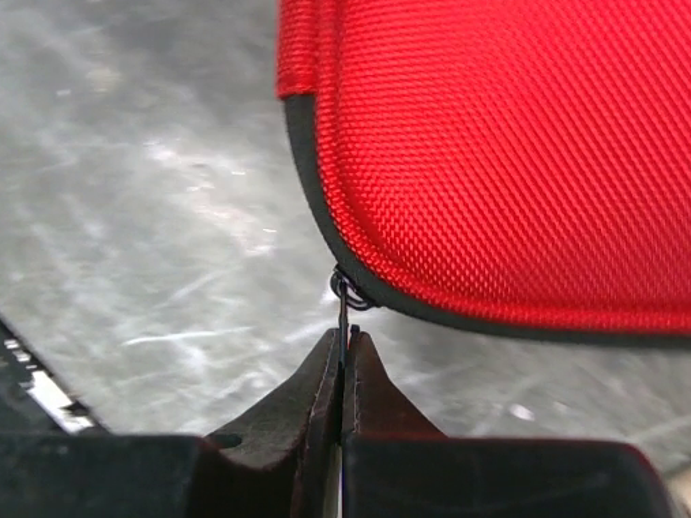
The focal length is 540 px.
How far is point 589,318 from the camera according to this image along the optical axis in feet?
0.34

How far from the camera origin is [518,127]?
3.79 inches

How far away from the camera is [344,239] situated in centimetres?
10.3

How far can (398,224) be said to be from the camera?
10.0 cm

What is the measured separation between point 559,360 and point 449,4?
0.499 ft

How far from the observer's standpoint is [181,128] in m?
0.20

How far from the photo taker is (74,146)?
208 mm

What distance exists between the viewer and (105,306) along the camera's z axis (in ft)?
0.70

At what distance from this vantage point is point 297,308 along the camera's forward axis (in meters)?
0.21

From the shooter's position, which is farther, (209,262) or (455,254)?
(209,262)

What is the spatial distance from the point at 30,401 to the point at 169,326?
0.07 meters

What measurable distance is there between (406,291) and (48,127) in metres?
0.17

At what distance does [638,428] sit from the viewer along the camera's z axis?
0.677 ft

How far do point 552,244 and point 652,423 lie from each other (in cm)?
15.3

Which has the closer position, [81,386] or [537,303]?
[537,303]

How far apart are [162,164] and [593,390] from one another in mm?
189

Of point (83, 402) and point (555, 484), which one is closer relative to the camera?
point (555, 484)

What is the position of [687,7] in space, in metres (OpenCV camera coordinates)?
(0.060, -0.044, 0.093)

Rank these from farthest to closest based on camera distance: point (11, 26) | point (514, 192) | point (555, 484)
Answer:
point (11, 26), point (514, 192), point (555, 484)

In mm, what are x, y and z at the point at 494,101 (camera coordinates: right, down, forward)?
(27, -28, 97)

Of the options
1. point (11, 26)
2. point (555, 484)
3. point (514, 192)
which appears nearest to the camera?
point (555, 484)

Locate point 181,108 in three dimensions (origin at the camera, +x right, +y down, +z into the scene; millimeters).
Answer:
(-61, -56, 203)

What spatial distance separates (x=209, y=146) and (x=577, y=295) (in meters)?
0.15
